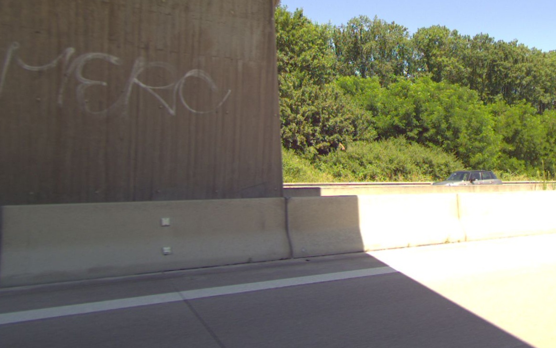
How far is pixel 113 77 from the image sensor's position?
22.5ft

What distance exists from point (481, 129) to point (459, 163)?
4621 mm

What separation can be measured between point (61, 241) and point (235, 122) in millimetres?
2990

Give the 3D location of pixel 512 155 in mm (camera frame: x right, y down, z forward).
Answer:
(22385, -1707, 42555)

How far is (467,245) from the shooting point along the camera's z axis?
24.7 feet

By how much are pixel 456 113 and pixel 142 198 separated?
37.4 meters

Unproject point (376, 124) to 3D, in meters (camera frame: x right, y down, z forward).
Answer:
(9.63, -4.67, 44.96)

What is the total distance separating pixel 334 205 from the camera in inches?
293

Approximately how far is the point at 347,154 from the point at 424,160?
706cm

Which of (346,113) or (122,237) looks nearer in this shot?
(122,237)

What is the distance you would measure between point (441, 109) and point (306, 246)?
38.0m

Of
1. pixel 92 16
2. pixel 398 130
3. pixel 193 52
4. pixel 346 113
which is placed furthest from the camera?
pixel 398 130

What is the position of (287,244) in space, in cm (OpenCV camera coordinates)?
(15, 99, 699)

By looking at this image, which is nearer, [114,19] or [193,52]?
[114,19]

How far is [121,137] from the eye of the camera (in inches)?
277

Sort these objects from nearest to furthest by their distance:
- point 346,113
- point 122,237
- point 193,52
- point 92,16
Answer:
point 122,237, point 92,16, point 193,52, point 346,113

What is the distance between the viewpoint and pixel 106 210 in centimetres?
616

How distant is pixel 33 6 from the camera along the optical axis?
254 inches

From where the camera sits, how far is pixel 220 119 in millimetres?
7538

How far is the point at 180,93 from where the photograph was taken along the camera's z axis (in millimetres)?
7280

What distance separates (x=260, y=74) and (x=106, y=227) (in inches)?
129

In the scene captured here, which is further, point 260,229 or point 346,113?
point 346,113

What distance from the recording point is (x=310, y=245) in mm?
7066
